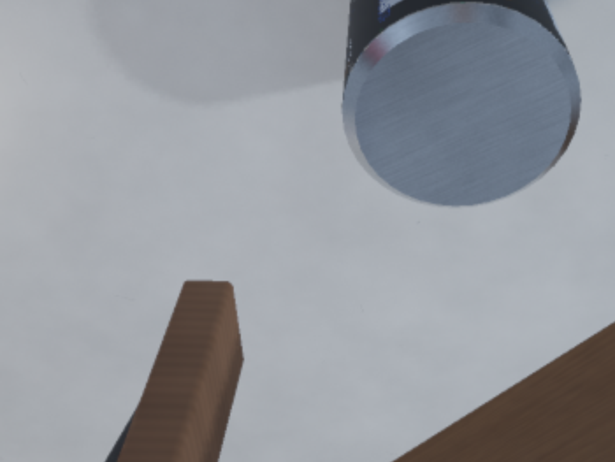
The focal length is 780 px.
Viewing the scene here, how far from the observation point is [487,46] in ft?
0.705

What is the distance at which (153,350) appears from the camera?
0.475 meters

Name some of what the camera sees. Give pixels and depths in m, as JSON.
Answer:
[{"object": "can", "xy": [454, 58], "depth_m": 0.218}]

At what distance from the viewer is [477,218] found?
1.300 ft

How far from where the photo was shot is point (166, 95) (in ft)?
1.191

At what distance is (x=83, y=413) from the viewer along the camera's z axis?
0.515 metres

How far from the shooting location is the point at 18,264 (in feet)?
1.434

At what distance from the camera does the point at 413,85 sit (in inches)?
8.87
